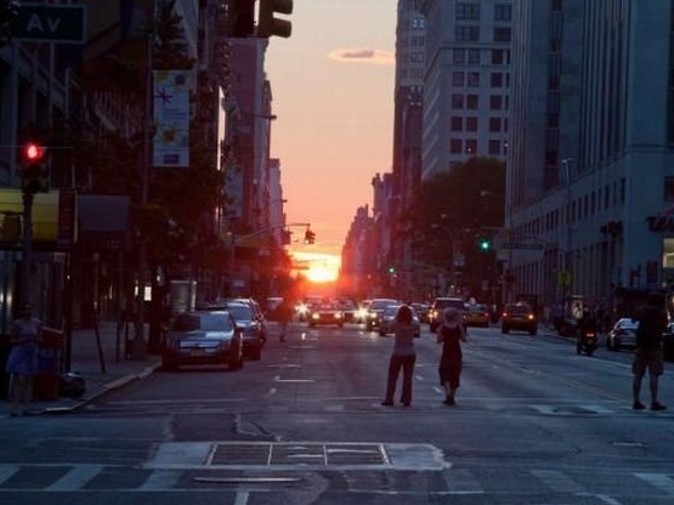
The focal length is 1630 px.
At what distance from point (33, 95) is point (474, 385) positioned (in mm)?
28418

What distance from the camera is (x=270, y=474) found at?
16.6m

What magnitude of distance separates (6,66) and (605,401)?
29554mm

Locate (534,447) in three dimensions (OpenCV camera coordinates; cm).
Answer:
(242, 238, 1992)

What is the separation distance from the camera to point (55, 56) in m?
60.6

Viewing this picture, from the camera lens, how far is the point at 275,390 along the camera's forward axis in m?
31.8

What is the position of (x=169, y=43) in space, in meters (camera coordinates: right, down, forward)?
(-4.93, -6.16, 47.89)

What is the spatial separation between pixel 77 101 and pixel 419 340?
17.9 m

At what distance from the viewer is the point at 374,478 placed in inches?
638

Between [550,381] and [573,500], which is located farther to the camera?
[550,381]

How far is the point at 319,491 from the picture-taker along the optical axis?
15.1 meters

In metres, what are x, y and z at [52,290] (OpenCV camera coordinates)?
(-11.08, 1.49, 63.44)

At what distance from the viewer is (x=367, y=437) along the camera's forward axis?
20.7m

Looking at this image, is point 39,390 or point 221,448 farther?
point 39,390

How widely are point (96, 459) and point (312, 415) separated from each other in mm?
6913

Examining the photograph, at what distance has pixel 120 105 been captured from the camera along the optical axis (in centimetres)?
7913

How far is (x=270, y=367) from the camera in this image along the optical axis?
140ft

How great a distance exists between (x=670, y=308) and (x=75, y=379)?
48138 millimetres

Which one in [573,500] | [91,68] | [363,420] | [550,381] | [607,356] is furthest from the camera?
[607,356]

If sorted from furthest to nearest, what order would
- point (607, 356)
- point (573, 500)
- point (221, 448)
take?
1. point (607, 356)
2. point (221, 448)
3. point (573, 500)

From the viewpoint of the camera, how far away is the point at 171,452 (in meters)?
18.9

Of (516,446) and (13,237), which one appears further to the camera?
(13,237)

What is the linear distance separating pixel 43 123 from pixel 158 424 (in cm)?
3606
